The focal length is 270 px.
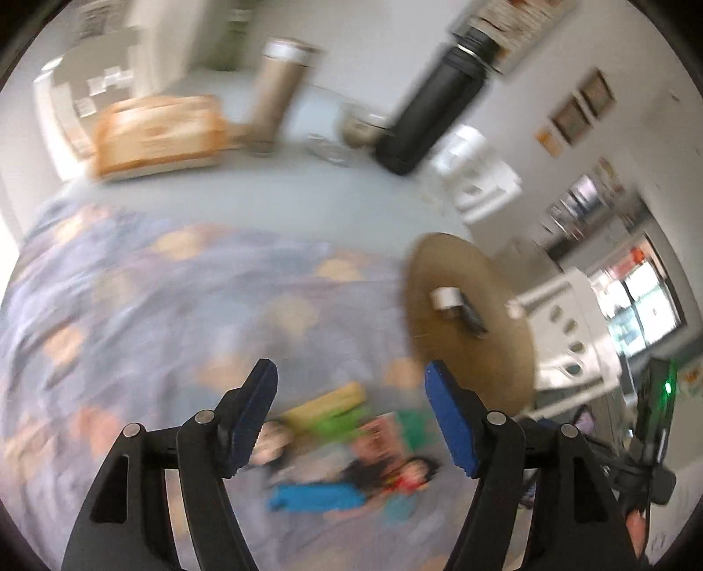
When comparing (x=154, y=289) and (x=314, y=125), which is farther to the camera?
(x=314, y=125)

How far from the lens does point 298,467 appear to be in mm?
184

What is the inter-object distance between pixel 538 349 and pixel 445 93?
0.697 metres

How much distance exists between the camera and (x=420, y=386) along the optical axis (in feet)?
0.983

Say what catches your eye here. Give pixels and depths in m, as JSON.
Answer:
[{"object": "plate", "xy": [483, 351], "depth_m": 0.380}, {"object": "black flask", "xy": [434, 105], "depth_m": 0.405}, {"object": "wooden box", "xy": [154, 131], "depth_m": 0.220}, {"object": "metal tumbler", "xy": [276, 92], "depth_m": 0.289}, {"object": "cloth", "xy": [131, 307], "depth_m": 0.188}]

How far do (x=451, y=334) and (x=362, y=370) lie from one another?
0.165 m

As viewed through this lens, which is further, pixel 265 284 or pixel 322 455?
pixel 265 284

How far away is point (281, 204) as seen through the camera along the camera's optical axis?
1.129 ft

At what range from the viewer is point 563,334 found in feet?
1.906

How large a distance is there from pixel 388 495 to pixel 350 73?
3.415 ft

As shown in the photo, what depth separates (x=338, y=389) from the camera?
25.1 cm

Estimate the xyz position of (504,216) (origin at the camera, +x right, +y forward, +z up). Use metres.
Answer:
(0.923, 1.361, 0.455)

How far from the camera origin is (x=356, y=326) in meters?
0.300

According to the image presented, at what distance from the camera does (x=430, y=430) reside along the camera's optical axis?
27.4 cm

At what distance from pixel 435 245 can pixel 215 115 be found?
1.152 feet

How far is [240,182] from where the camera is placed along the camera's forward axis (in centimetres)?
33.0

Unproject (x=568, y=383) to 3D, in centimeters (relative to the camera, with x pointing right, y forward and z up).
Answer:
(60.9, 53.0, -25.0)

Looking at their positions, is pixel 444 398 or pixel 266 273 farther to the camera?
pixel 266 273
